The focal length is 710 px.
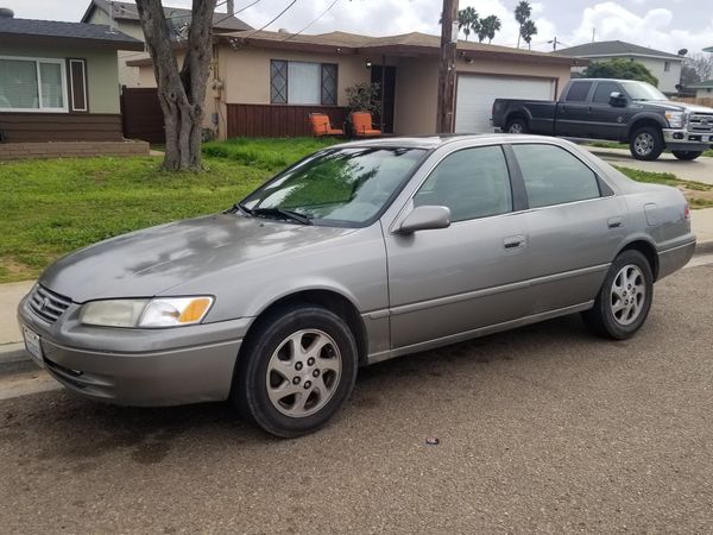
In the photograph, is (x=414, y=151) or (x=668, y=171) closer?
(x=414, y=151)

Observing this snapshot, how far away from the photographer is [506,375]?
4.77 m

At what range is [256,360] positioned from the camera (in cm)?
359

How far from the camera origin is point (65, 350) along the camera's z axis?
3.48 metres

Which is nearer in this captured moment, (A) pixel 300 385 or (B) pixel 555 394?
(A) pixel 300 385

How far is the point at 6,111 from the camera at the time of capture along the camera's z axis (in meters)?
17.3

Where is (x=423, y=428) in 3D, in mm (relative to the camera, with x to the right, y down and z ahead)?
(371, 891, 3951)

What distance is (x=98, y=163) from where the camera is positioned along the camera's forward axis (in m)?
15.6

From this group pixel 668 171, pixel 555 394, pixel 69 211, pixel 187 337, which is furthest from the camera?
pixel 668 171

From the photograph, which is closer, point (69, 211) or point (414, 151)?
point (414, 151)

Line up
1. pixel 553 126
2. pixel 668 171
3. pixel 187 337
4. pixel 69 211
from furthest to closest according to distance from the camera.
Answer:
pixel 553 126
pixel 668 171
pixel 69 211
pixel 187 337

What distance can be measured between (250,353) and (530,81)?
23.6 meters

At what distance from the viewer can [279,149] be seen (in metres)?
17.7

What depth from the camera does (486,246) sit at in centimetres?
450

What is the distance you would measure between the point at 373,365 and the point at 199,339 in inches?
70.0

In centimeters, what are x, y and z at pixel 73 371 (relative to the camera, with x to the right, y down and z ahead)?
(-139, 51, 352)

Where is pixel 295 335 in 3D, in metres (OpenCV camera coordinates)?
(-0.32, 0.36, 3.73)

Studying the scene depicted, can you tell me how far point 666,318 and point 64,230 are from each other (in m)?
6.61

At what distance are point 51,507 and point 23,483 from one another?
31 centimetres

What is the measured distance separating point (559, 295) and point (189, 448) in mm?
2716

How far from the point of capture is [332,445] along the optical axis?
3.75 meters

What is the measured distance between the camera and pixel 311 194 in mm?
4754

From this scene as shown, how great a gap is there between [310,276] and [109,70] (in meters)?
16.9
